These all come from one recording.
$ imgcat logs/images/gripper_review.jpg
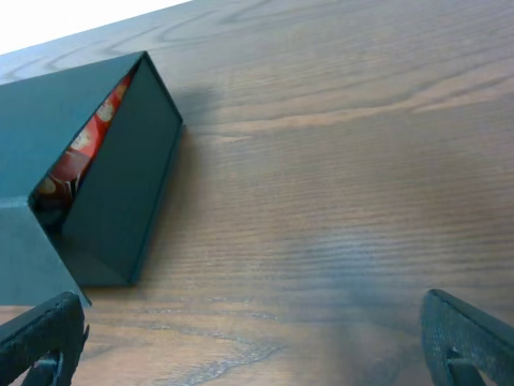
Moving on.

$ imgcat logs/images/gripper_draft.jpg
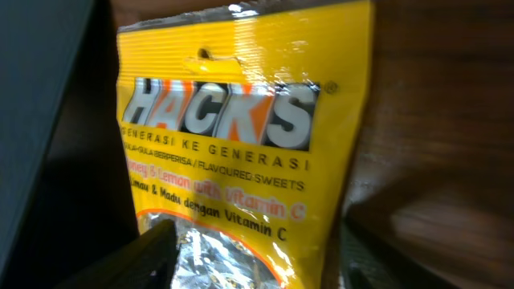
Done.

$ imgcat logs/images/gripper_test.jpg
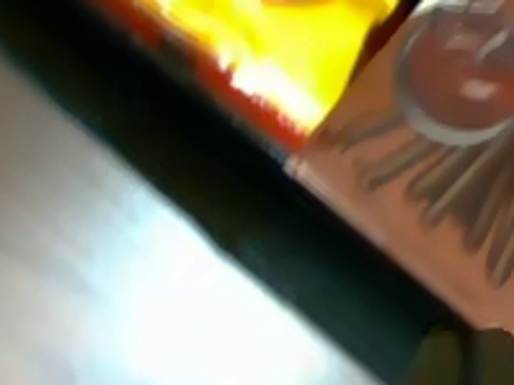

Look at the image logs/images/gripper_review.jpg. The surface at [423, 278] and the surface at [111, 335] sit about 0.207 m from each other.
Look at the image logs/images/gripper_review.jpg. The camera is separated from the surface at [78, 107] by 0.242 m.
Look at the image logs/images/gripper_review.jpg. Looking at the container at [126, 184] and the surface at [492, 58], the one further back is the surface at [492, 58].
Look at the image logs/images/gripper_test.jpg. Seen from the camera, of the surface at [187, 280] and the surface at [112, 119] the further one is the surface at [187, 280].
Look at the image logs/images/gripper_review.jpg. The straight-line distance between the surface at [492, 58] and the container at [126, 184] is 0.324 m.
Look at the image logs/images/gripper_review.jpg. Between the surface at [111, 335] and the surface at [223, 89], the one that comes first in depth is the surface at [111, 335].
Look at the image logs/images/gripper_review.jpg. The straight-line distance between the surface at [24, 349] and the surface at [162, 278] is 0.189 m.
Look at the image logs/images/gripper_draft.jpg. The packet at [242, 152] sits 0.090 m from the camera.
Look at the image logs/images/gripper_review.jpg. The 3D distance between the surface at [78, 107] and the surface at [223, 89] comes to 0.173 m.
